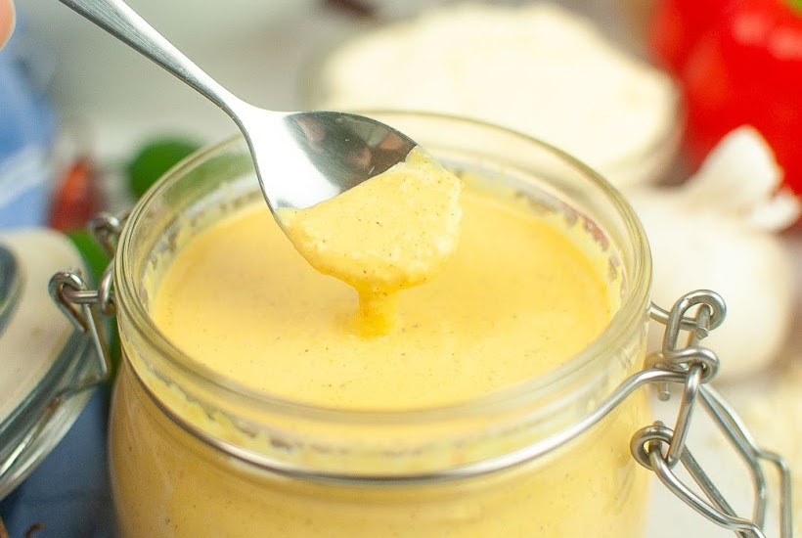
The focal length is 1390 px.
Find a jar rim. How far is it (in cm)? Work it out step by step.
Location: (369, 416)
Opposite edges: (118, 306), (646, 294)
Apparent span = √((646 − 118)² + (306 − 294)²) = 528 px
True span ≈ 8.8 cm
Depth = focal length × true span / apparent span = 1390 × 8.8 / 528 = 23.2 cm
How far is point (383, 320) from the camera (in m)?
0.253
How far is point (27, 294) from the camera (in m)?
0.277
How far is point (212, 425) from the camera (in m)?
0.227
